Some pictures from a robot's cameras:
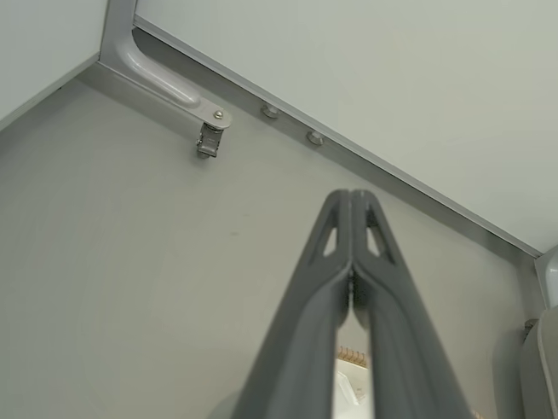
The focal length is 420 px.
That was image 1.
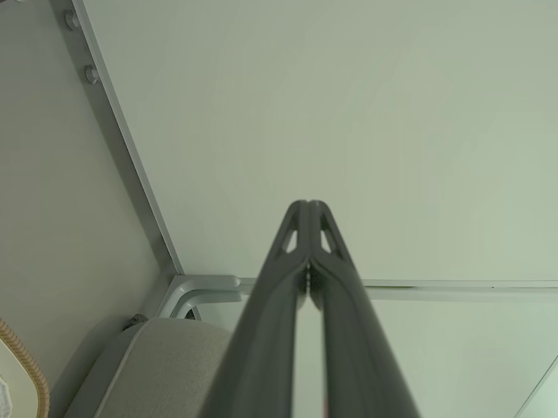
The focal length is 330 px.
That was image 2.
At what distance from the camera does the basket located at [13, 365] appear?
0.392 m
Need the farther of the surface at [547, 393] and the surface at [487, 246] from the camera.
The surface at [547, 393]
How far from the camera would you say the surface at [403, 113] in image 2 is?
0.548 m
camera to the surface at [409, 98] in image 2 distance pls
0.530 m
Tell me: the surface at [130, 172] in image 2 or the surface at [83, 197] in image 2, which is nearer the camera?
The surface at [83, 197] in image 2
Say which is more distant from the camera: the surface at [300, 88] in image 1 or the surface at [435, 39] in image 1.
The surface at [300, 88] in image 1
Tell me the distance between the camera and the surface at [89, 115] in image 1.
0.564 m
